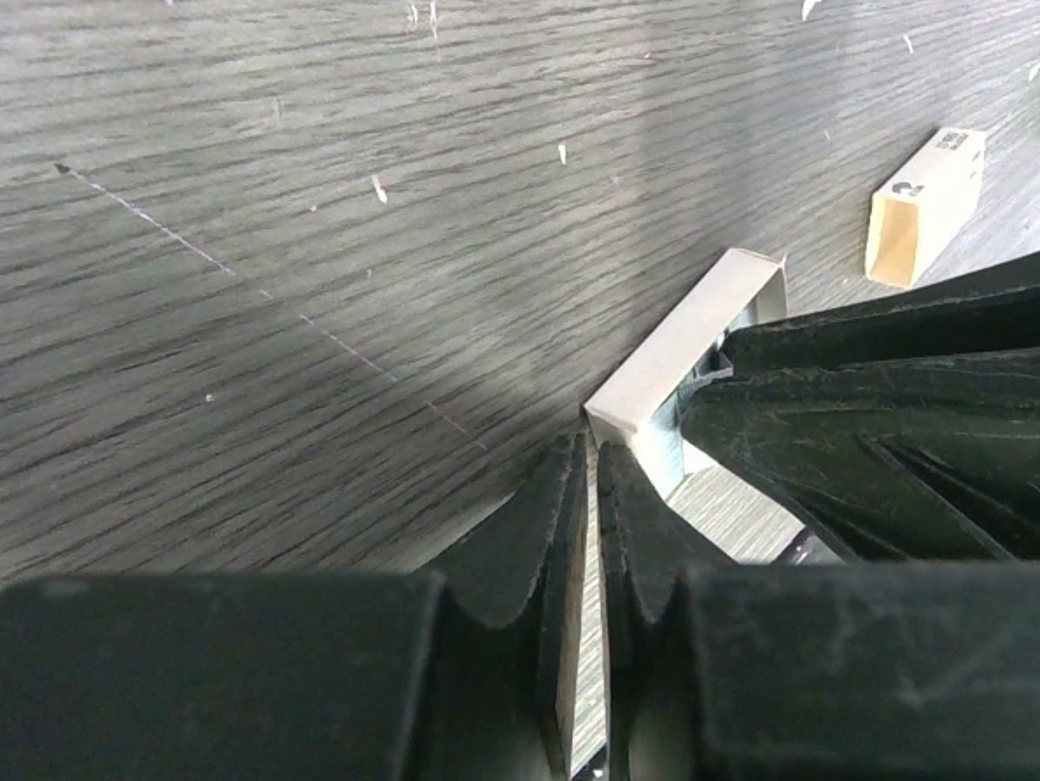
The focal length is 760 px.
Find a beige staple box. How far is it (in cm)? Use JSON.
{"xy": [923, 207], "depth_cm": 22.7}
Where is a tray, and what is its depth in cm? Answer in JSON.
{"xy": [681, 335], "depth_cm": 15.8}
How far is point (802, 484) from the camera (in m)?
0.147
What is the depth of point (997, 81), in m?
0.295
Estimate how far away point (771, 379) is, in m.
0.145
